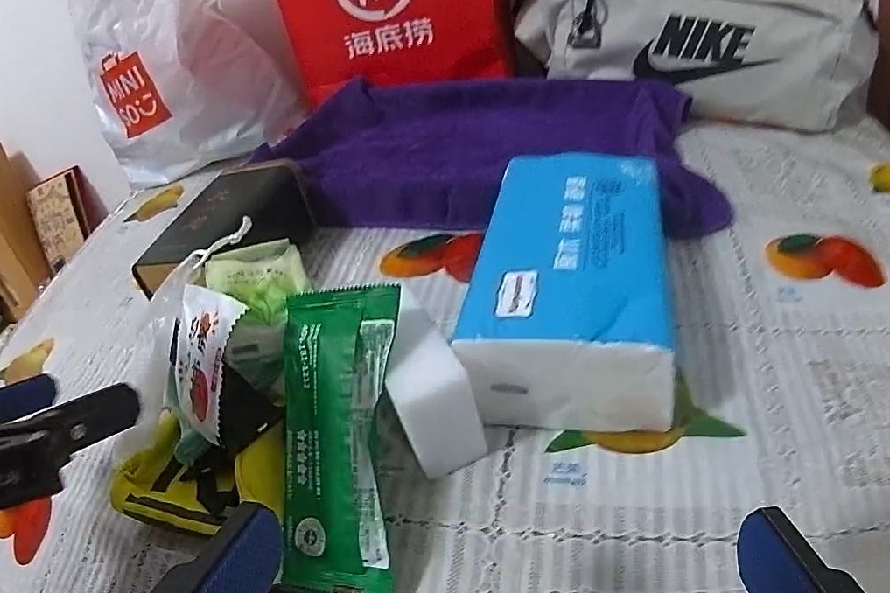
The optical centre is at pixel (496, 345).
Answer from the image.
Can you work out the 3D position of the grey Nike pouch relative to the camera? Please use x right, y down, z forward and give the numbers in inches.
[8.9, -11.3, 15.5]
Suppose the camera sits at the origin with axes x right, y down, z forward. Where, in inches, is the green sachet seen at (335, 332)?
[-2.8, -0.3, 8.3]
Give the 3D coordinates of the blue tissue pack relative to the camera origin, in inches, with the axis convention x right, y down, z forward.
[0.8, -0.3, 8.0]
